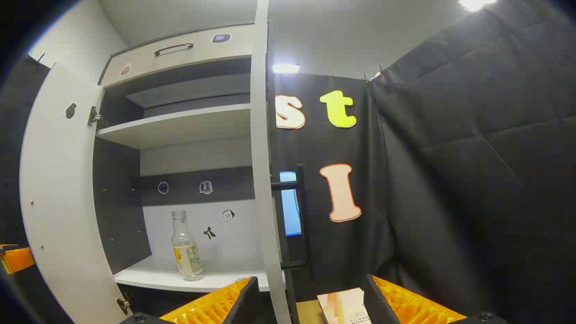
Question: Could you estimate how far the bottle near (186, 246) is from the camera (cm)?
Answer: 47.7 cm.

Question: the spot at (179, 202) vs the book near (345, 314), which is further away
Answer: That would be the spot at (179, 202).

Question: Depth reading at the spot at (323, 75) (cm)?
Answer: 129.9 cm or so.

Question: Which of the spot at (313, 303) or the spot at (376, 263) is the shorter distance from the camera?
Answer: Going with the spot at (313, 303).

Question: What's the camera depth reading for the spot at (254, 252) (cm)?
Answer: 68.5 cm.

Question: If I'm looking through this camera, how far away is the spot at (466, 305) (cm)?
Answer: I'd estimate 41.3 cm.

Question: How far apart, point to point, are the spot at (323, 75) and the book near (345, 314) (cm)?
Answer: It comes to 141.5 cm.

